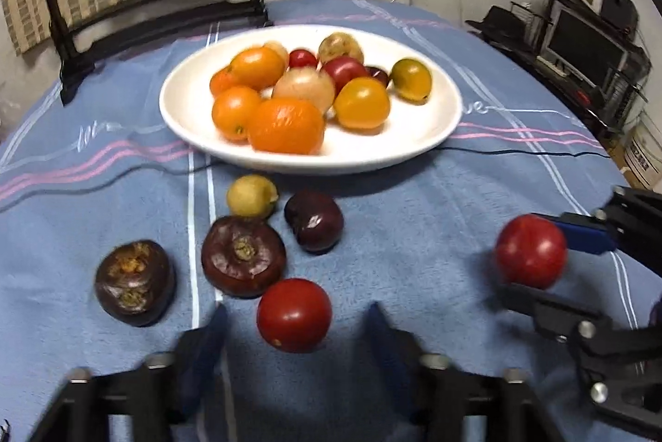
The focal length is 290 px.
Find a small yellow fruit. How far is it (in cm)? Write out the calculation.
Location: (251, 196)
Endpoints: (226, 194), (278, 197)
Span in the image = sqrt((278 - 226)^2 + (197 - 194)^2) = 52 px
Physical span: about 2.9 cm
Distance from the camera = focal length * physical span / span in the image = 290 * 2.9 / 52 = 16.2 cm
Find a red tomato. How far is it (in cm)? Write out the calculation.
Location: (293, 315)
Endpoints: (259, 303), (329, 327)
Span in the image = sqrt((329 - 259)^2 + (327 - 303)^2) = 74 px
Physical span: about 3.0 cm
Distance from the camera = focal length * physical span / span in the image = 290 * 3.0 / 74 = 11.8 cm
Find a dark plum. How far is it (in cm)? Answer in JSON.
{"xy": [313, 221], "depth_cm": 13.9}
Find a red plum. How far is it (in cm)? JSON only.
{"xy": [530, 251], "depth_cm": 9.1}
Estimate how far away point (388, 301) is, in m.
0.133
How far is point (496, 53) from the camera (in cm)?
35.1
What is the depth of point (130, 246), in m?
0.131
